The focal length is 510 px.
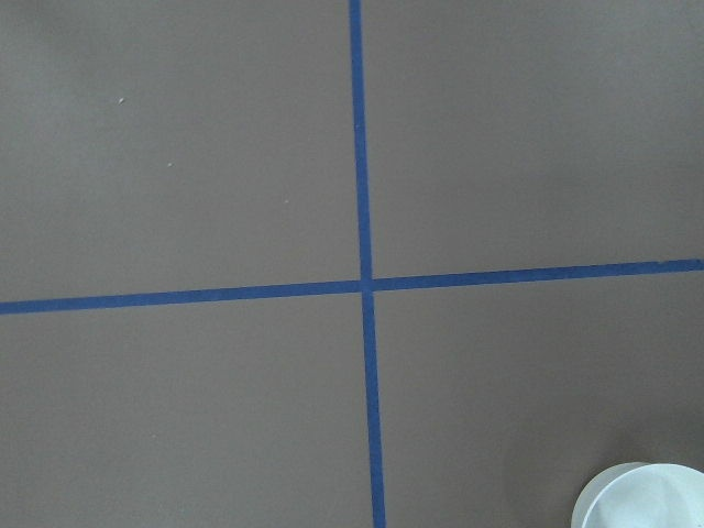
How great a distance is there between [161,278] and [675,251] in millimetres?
418

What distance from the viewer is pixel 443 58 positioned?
0.428 meters

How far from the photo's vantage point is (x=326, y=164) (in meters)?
0.425

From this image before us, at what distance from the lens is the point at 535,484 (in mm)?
397

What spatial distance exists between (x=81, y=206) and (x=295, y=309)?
0.661ft

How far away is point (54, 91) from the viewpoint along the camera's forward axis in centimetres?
44.0

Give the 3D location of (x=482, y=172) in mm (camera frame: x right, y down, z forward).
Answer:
(107, -77, 419)

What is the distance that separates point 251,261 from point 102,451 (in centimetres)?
19.5

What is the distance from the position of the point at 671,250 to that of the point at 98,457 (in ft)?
1.609

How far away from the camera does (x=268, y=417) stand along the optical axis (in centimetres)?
40.9

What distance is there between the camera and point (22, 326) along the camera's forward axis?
424mm

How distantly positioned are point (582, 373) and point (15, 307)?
46.6 cm

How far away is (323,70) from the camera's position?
43.1cm

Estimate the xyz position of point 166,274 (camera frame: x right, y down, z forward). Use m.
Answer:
(-0.153, 0.007, 0.422)

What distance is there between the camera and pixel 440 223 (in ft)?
1.368

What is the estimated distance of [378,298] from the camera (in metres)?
0.414

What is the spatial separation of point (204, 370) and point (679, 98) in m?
0.448

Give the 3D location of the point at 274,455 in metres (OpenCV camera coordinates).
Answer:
(-0.062, 0.151, 0.407)
